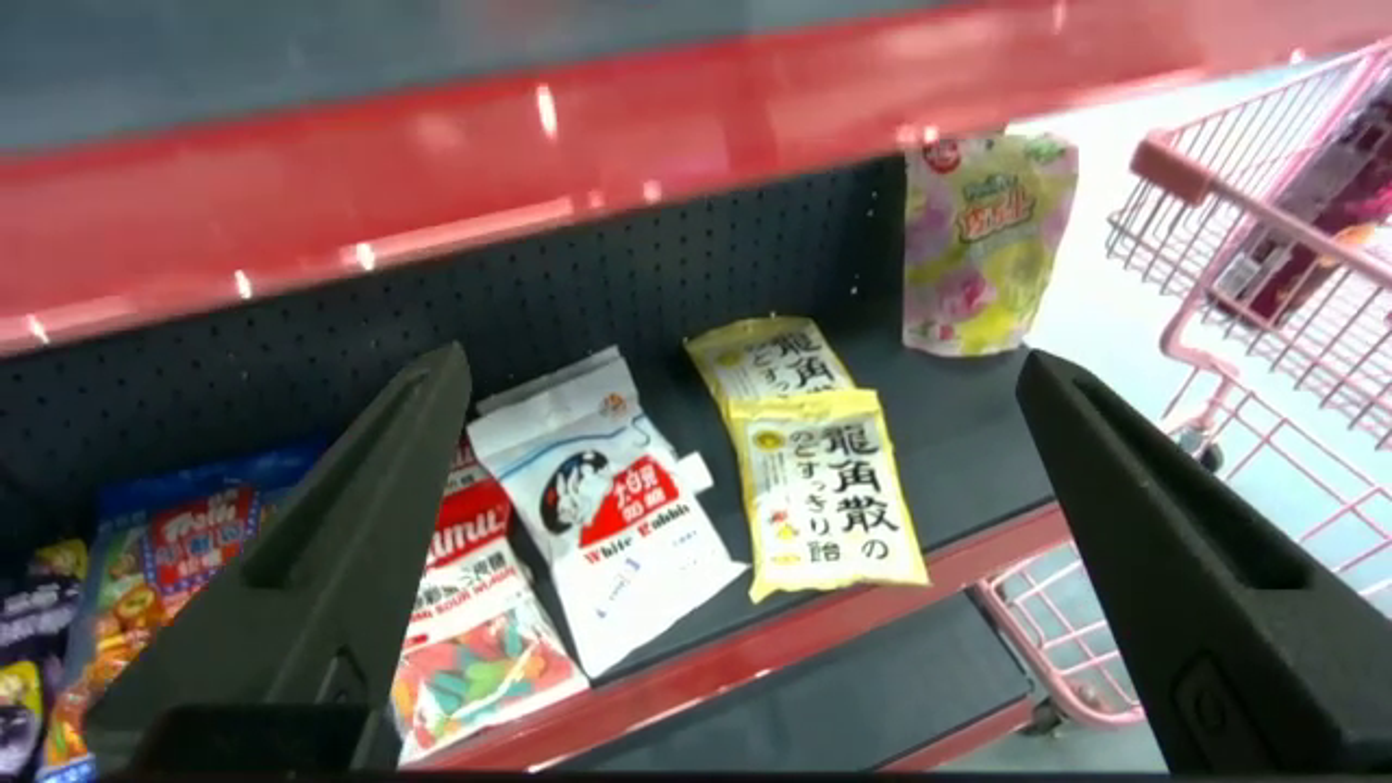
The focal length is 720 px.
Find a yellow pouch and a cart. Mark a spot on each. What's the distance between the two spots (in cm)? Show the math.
Yellow pouch: pixel (834, 536), depth ≈ 53.5 cm
Cart: pixel (1201, 227), depth ≈ 55.6 cm
Offset across the image ≈ 37.8 cm
Depth offset = 55.6 - 53.5 = 2.1 cm
Straight-line distance = √(offset across the image² + depth offset²) = √(37.8² + 2.1²) = 37.9 cm
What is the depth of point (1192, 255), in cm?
60.3
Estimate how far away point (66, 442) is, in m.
0.53
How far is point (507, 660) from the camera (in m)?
0.48
